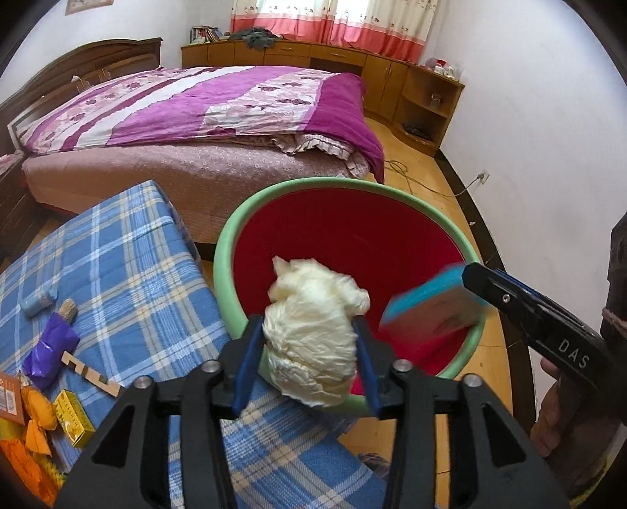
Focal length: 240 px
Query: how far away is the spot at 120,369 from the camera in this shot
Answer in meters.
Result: The spot at 120,369 is at a depth of 0.128 m.
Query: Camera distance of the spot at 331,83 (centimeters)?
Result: In camera coordinates, the spot at 331,83 has a depth of 92.8 cm.
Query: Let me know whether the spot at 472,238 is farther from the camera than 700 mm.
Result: yes
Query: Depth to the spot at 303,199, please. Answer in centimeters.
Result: The camera is separated from the spot at 303,199 by 25.8 cm.
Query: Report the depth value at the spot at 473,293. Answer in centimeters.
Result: In this image, the depth of the spot at 473,293 is roughly 14.6 cm.
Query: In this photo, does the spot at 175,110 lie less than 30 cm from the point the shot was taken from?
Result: no
